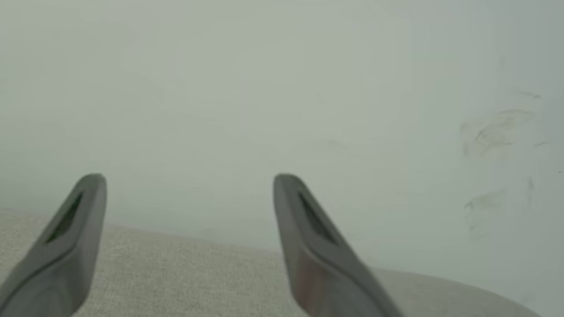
hey which is further back, the spot at pixel (236, 256) or the pale wall seen at (186, 30) -> the pale wall seen at (186, 30)
hey which is further back, the spot at pixel (148, 10) or the spot at pixel (368, 226) -> the spot at pixel (368, 226)
hey which is further back, the spot at pixel (285, 5) or the spot at pixel (376, 225) -> the spot at pixel (376, 225)
How far is the spot at pixel (368, 226) away from the pale wall seen at (186, 30) (metres)? -> about 0.360 metres
the camera and the spot at pixel (524, 92) more than 0.2 metres apart? -> yes
depth from camera for the spot at pixel (242, 54)
In metres, please. -> about 0.521 metres
